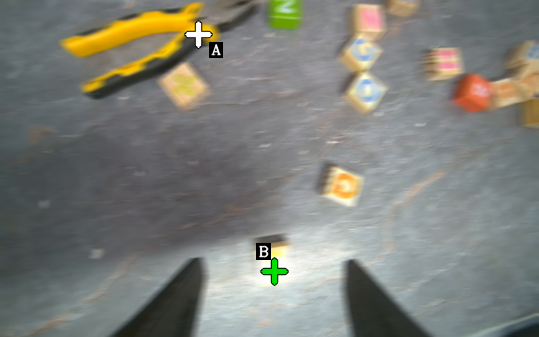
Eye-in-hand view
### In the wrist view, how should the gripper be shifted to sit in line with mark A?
7 cm to the left / 11 cm up

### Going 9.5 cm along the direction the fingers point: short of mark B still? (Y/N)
N

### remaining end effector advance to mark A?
Approx. 15 cm

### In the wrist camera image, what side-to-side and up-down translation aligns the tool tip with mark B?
0 cm to the right / 7 cm down

